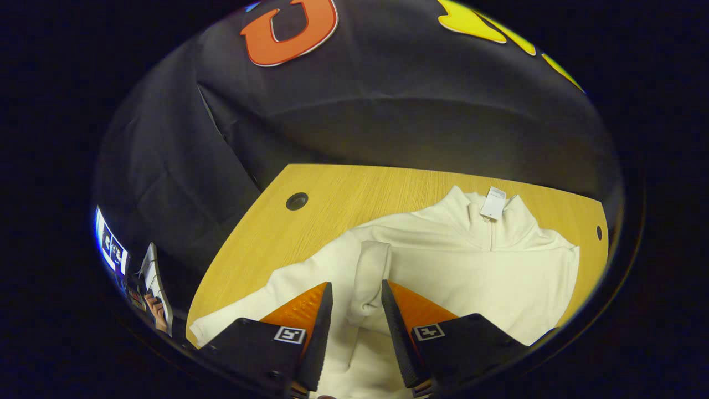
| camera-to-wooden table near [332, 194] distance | 0.376 m. |
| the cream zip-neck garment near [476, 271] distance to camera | 0.188 m. |
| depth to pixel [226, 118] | 0.435 m. |
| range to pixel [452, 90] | 0.206 m. |
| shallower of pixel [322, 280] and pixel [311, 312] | Pixel [311, 312]. |
